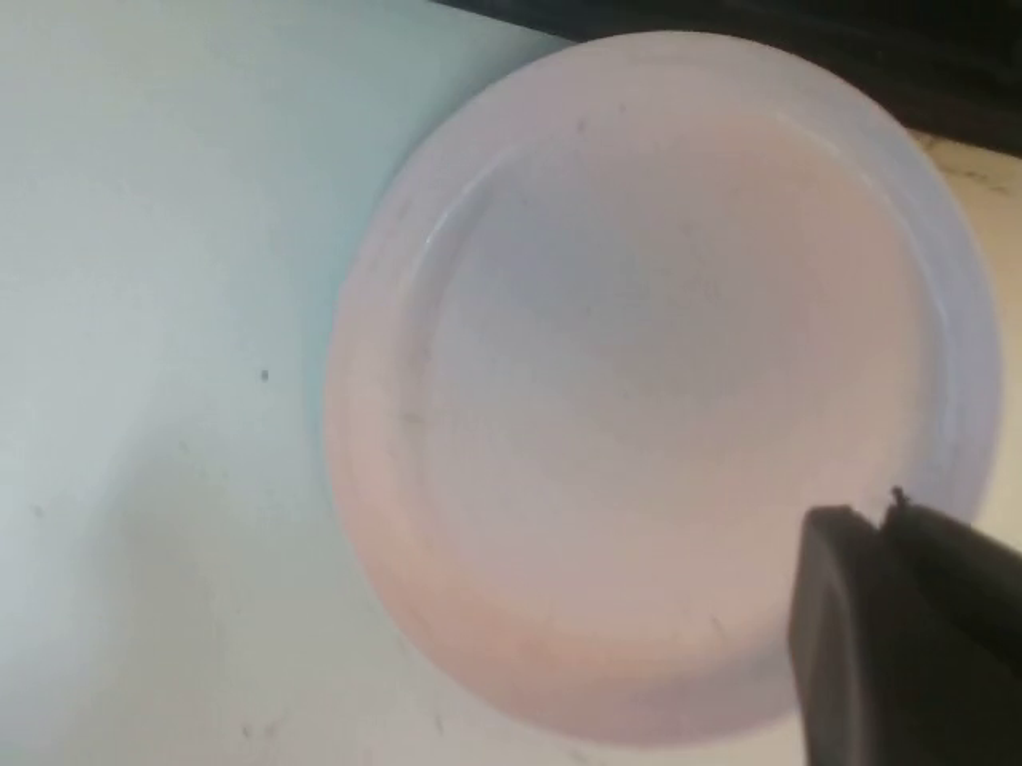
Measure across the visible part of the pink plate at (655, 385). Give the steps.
Real size ≈ 19.7 cm
Edge pixels: (407, 634), (896, 123)
Apparent size = sqrt((896 - 407)^2 + (634 - 123)^2) = 707 px
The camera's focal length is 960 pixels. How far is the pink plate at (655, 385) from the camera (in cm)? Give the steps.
Depth = focal length * real size / apparent size = 960 * 19.7 / 707 = 26.7 cm
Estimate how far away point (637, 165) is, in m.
0.278
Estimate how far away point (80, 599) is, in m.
0.391
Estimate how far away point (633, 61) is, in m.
0.266
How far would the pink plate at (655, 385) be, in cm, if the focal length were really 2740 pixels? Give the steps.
Depth = focal length * real size / apparent size = 2740 * 19.7 / 707 = 76.3 cm
